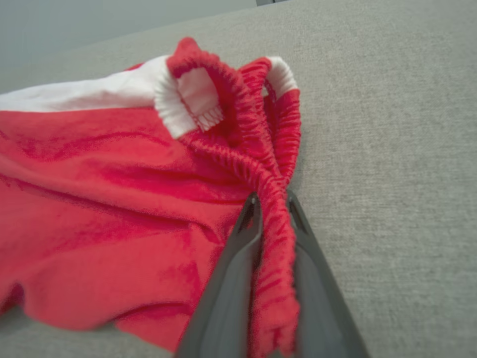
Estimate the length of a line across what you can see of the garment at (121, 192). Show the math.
Real span ≈ 12.3 cm
Edge pixels: (120, 329), (122, 72)
Span in pixels = √((122 - 120)² + (329 - 72)²) = 257 px
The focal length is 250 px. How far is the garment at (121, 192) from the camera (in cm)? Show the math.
Depth = focal length · real span / span in pixels = 250 · 12.3 / 257 = 12.0 cm
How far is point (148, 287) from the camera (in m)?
0.094
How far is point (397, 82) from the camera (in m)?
0.138
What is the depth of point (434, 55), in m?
0.147
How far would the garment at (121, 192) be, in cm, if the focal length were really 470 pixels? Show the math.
Depth = focal length · real span / span in pixels = 470 · 12.3 / 257 = 22.5 cm
